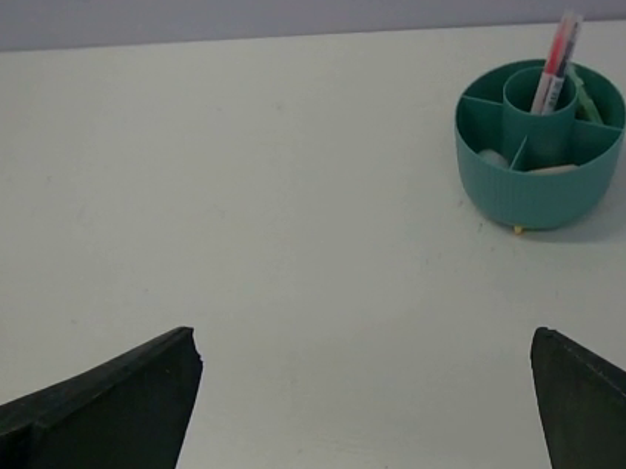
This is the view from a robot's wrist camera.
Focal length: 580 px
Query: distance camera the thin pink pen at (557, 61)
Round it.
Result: The thin pink pen at (557, 61) sits about 19 inches away.
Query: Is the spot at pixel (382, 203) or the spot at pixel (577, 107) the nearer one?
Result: Closer: the spot at pixel (577, 107)
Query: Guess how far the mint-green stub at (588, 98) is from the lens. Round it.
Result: About 20 inches from the camera.
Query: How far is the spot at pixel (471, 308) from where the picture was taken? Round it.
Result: The spot at pixel (471, 308) sits about 20 inches away.
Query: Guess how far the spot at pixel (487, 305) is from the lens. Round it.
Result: Close to 20 inches.
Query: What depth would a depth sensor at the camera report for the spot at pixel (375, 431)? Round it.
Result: 18 inches, roughly.
